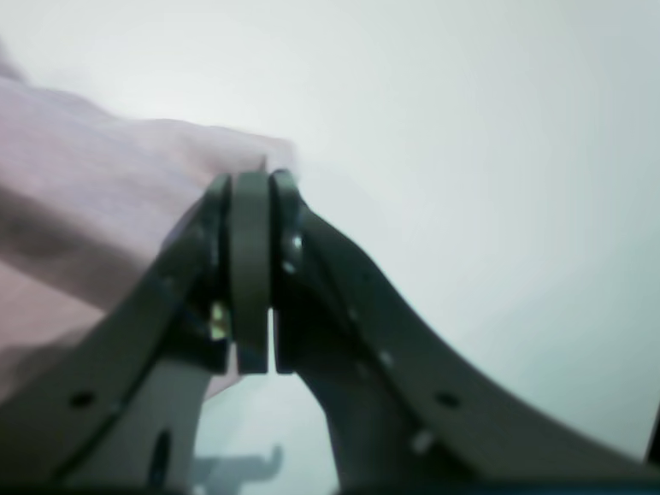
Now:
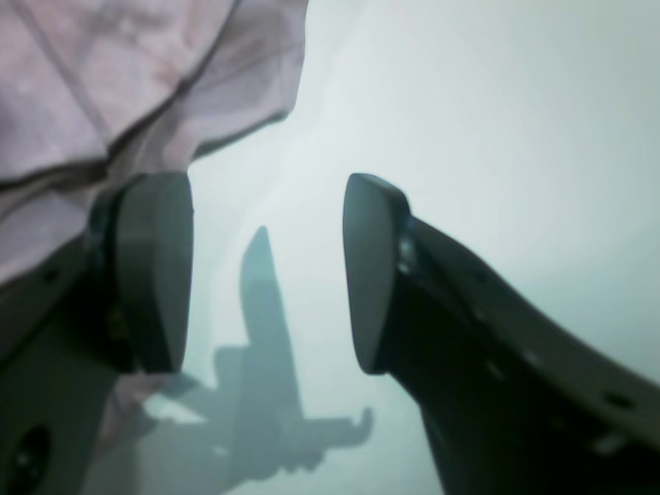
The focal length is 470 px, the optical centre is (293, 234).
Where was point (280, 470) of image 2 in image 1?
out of view
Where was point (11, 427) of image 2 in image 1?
on the gripper
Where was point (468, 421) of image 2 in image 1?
on the gripper
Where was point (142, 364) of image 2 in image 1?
on the gripper
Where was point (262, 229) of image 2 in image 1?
hidden
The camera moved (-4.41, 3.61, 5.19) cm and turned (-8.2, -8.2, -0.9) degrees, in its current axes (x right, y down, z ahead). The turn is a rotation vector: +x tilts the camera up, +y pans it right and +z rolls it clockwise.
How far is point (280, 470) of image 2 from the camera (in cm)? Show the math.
In image 1: out of view, so can't triangulate
Depth ≈ 20.2 cm
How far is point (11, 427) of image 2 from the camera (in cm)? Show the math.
In image 1: it moves with the camera, so can't triangulate
Depth ≈ 6.2 cm
